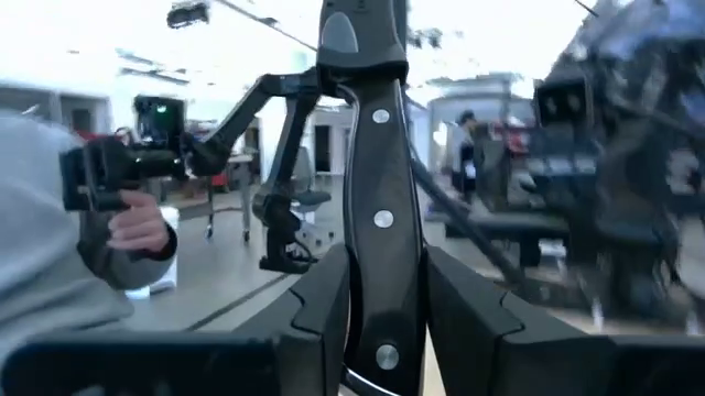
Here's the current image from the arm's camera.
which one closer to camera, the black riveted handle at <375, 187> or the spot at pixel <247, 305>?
The black riveted handle at <375, 187>.

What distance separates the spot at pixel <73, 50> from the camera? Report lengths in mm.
3542 millimetres.

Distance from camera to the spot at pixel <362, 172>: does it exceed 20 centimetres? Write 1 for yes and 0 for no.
0

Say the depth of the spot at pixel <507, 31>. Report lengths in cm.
409.4 centimetres.

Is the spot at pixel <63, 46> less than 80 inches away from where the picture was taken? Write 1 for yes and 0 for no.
0

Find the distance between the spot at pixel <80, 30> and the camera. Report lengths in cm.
352.3 centimetres.

